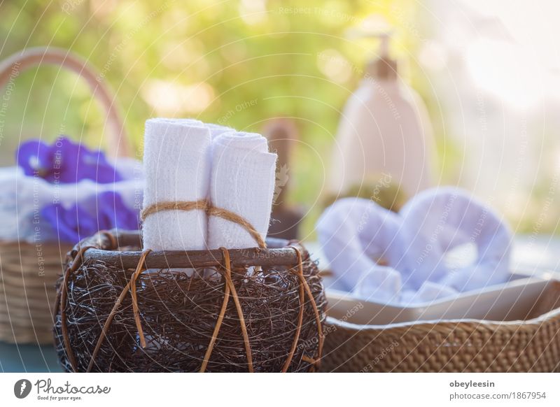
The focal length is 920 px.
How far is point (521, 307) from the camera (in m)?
0.712
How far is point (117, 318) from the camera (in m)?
0.544
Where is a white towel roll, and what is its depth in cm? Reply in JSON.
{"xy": [176, 182], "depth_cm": 55.6}
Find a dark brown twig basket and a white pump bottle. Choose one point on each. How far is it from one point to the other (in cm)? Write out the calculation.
Dark brown twig basket: pixel (188, 308), depth: about 53.3 cm
White pump bottle: pixel (383, 133), depth: about 97.9 cm
Difference across the image: about 21.3 cm
Depth difference = 97.9 - 53.3 = 44.6 cm
Distance = sqrt(difference across the image^2 + depth difference^2) = sqrt(21.3^2 + 44.6^2) = 49.4 cm
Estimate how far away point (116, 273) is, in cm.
53.8
